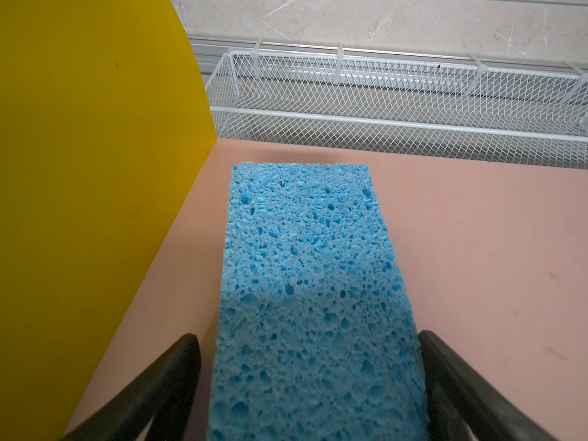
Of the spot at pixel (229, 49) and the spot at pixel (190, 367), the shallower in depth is the spot at pixel (190, 367).
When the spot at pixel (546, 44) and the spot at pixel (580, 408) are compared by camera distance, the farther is the spot at pixel (546, 44).
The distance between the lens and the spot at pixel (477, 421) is 6.2 centimetres.
